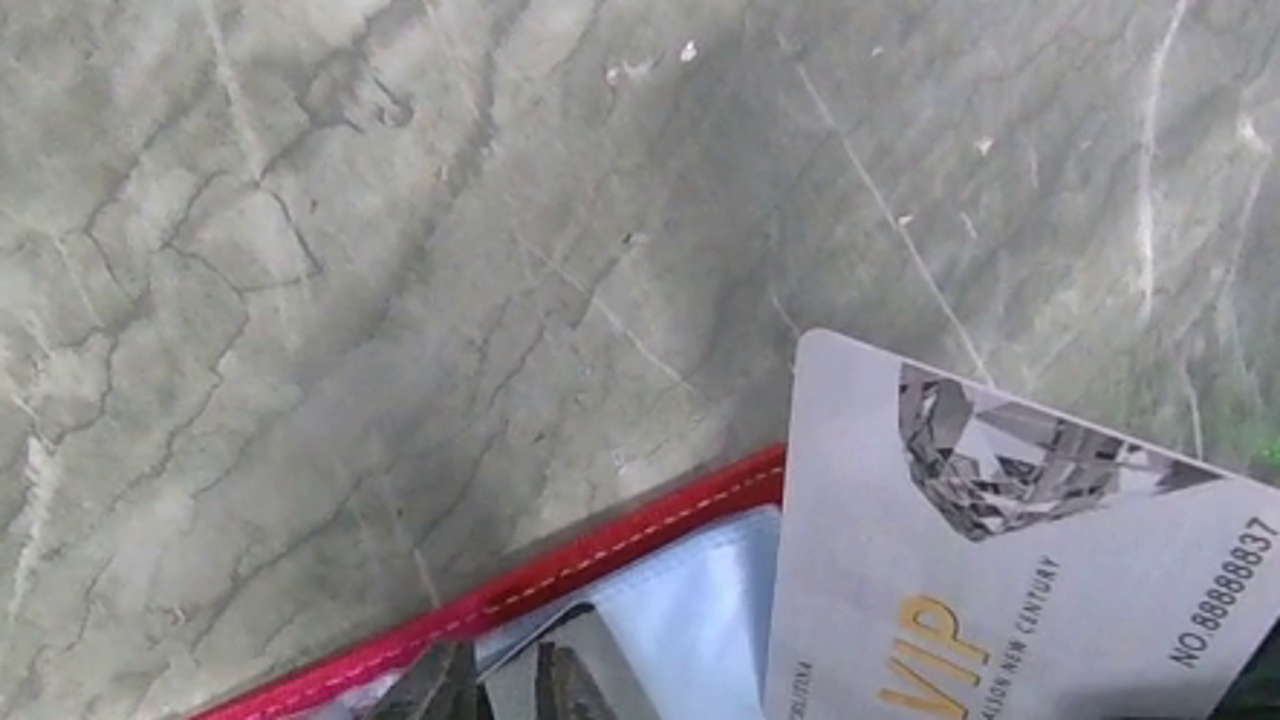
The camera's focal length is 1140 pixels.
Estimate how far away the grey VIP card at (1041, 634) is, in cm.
13.0
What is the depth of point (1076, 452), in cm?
11.1
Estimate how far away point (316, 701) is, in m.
0.154
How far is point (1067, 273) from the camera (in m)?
0.192
